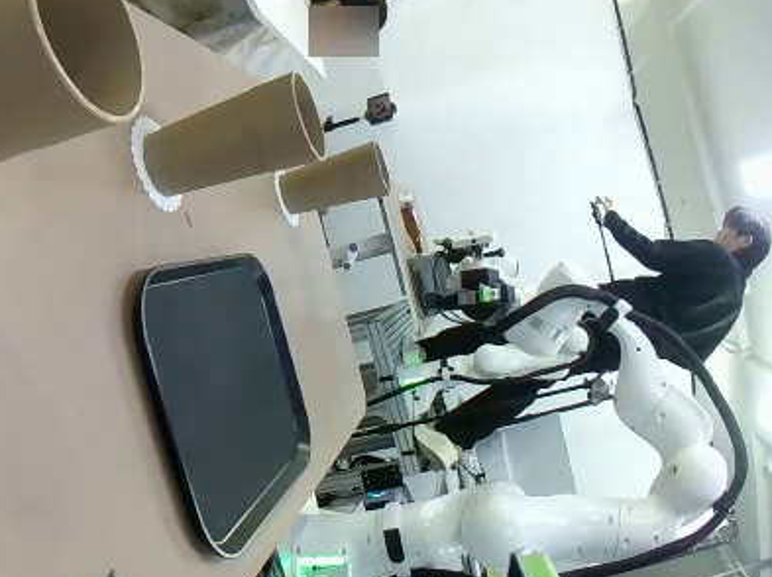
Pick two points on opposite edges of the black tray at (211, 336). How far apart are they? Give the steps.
Physical size ≈ 26.2 cm
Opposite edges: (190, 263), (262, 522)
Size in pixels = √((262 - 190)² + (522 - 263)²) = 269 px
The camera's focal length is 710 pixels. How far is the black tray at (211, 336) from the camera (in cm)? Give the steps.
Depth = focal length × physical size / size in pixels = 710 × 26.2 / 269 = 69.2 cm
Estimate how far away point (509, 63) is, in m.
3.222
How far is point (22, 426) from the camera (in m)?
0.396
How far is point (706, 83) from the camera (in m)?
3.423
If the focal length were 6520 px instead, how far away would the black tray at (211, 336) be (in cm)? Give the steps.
Depth = focal length × physical size / size in pixels = 6520 × 26.2 / 269 = 635.0 cm
